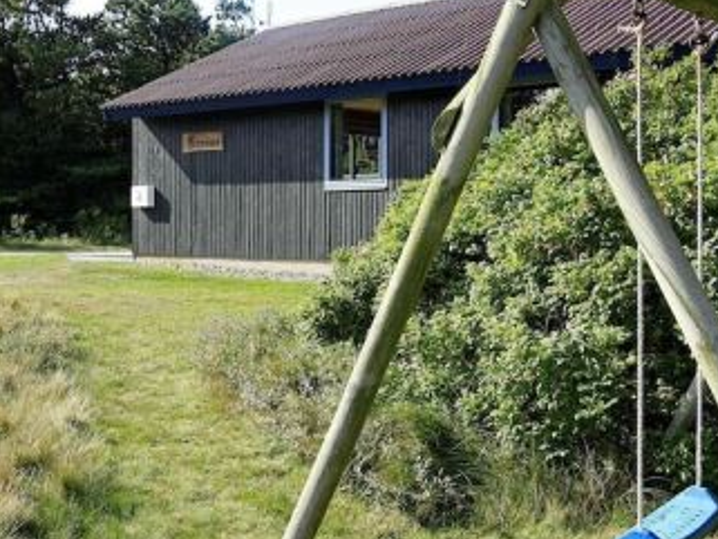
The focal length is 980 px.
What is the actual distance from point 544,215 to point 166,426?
7.94 feet

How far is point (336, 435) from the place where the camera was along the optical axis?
2.59 metres

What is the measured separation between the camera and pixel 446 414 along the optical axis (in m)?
4.91

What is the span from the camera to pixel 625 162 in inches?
93.9

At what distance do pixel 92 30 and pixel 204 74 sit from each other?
52.6 feet

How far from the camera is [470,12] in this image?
50.4ft

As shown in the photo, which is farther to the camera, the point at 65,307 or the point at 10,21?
the point at 10,21

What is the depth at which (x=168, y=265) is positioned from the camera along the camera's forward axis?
52.5ft

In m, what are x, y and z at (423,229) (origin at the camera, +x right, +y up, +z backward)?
(0.17, 0.11, -2.55)

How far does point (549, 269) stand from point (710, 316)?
296cm

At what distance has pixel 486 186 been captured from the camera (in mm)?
6389

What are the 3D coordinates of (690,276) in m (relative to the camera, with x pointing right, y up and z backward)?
(0.76, -0.01, -2.32)

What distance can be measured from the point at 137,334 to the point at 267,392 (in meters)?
2.77

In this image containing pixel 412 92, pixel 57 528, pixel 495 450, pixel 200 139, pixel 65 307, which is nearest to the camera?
pixel 57 528

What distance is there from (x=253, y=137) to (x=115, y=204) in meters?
13.6

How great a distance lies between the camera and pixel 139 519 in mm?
4124

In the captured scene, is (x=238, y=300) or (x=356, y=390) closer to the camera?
(x=356, y=390)

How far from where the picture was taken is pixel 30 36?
95.1 ft

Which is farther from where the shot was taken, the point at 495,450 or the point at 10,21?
the point at 10,21

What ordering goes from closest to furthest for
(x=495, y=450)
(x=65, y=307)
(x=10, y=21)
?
(x=495, y=450) < (x=65, y=307) < (x=10, y=21)

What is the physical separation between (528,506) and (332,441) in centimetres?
199

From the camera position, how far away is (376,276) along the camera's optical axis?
6.42 metres

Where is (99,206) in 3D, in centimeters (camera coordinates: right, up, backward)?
(-752, 182, -2778)
